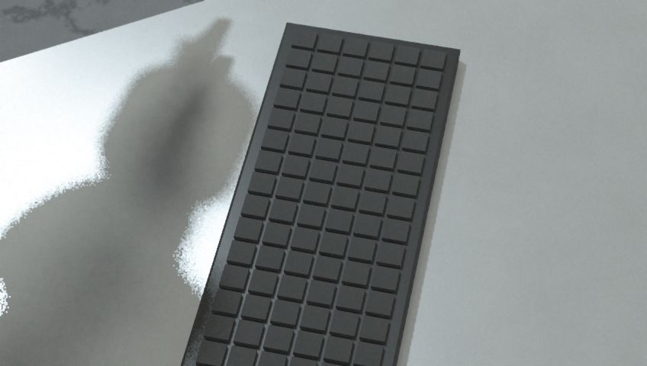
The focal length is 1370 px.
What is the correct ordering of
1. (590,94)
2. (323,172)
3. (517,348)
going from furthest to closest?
(590,94), (323,172), (517,348)

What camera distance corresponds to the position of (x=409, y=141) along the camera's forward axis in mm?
940

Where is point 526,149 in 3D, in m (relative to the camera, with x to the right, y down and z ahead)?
(0.142, -0.024, 0.957)

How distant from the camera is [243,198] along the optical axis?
916mm

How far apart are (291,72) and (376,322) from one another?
21.4cm

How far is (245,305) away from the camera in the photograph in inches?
33.98

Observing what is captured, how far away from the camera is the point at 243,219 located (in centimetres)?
90.2

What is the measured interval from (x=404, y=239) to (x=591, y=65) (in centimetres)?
22.0

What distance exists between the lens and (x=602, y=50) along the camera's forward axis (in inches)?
39.82

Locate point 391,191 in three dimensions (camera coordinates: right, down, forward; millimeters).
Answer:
(46, 5, 919)

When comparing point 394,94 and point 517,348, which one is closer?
point 517,348

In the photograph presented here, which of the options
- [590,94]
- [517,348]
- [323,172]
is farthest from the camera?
[590,94]

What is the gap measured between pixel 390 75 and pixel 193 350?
258 millimetres

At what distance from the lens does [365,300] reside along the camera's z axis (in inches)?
34.21

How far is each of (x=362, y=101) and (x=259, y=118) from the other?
0.073 metres

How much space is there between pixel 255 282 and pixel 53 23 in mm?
1314

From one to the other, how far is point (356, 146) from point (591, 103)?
0.585 feet

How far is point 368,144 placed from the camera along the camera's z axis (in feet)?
3.092

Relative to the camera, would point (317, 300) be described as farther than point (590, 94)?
No

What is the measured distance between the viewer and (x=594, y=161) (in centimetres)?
95.1

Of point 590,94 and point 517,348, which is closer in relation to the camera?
point 517,348

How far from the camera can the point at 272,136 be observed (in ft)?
3.094

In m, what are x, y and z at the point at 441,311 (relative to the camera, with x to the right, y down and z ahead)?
(0.076, 0.083, 0.880)
